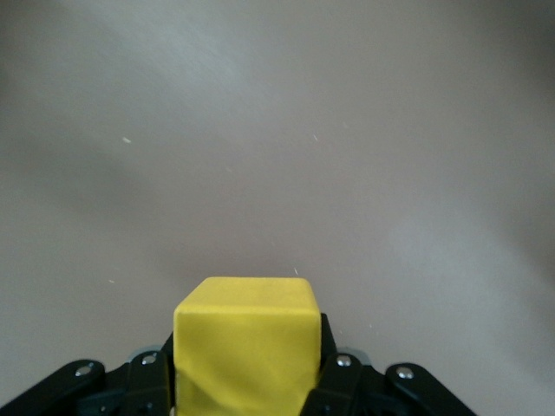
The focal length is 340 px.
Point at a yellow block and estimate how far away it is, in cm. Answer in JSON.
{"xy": [247, 331], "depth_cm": 10.9}
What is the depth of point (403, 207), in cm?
36.9
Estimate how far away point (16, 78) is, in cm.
31.7
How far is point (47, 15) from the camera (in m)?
0.313
